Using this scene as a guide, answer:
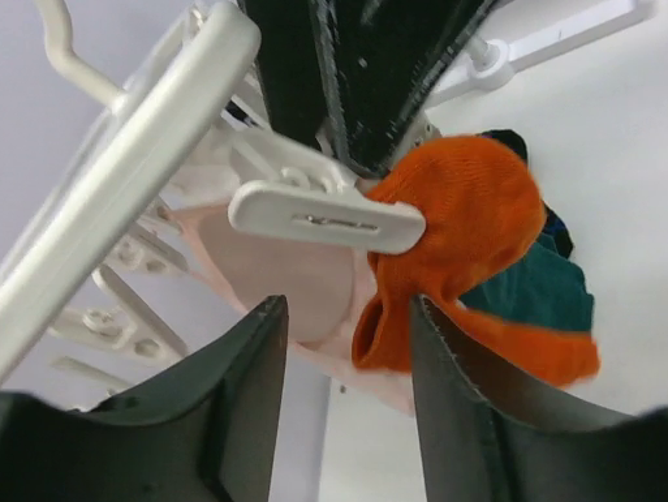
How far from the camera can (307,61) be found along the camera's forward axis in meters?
0.17

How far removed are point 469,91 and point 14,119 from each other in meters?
0.52

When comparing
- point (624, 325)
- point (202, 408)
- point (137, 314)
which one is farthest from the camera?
point (624, 325)

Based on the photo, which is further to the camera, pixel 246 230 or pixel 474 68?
pixel 474 68

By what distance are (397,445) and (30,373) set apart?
0.36m

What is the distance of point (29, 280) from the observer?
0.11 metres

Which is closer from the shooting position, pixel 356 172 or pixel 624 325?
pixel 356 172

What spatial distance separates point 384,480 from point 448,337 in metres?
0.49

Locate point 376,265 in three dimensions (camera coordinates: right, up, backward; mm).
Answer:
(13, -4, -151)

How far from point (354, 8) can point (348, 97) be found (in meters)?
0.02

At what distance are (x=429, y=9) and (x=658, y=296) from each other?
40.2 centimetres

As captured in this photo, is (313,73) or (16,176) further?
(16,176)

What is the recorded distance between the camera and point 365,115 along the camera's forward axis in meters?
0.12

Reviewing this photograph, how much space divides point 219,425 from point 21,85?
49.7cm

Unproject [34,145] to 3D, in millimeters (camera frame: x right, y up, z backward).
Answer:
(-270, 95, -458)

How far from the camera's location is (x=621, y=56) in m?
0.53

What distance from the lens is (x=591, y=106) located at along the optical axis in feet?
1.74

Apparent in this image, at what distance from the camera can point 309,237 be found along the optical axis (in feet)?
0.43

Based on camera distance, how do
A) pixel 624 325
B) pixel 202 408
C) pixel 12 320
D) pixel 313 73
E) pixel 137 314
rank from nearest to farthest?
pixel 202 408 < pixel 12 320 < pixel 313 73 < pixel 137 314 < pixel 624 325

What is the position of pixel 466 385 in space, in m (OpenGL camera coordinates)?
(0.022, -0.022, -0.084)

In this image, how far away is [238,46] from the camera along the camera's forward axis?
10.9 centimetres

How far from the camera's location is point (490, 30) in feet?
2.23

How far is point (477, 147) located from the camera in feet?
0.45
